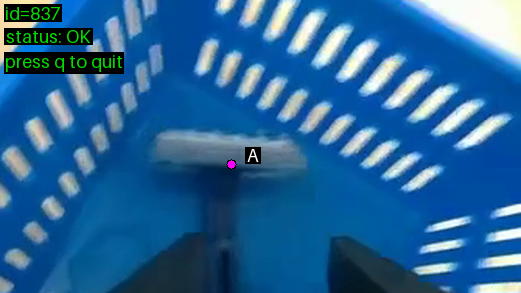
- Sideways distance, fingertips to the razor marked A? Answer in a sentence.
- To be in line with the razor marked A, the fingertips should slide 0.010 metres to the left.
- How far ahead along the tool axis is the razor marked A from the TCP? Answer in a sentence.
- Measured along the approach axis, the fingertips are short of the razor marked A by 0.034 metres.
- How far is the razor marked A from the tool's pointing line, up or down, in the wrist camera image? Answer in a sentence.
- Measured in the wrist cam image, the razor marked A's vertical distance from the end effector's aim line is 0.007 metres up.
